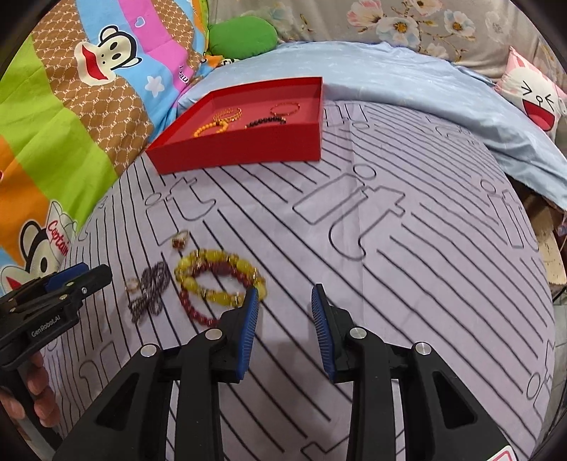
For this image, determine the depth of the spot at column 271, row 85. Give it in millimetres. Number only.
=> 360
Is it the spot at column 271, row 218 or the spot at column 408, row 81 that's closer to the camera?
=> spot at column 271, row 218
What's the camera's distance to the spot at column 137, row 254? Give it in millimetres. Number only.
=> 202
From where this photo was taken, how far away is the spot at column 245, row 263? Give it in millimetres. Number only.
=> 171
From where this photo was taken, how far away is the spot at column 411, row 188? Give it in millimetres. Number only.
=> 196
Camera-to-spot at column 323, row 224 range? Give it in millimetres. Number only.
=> 187
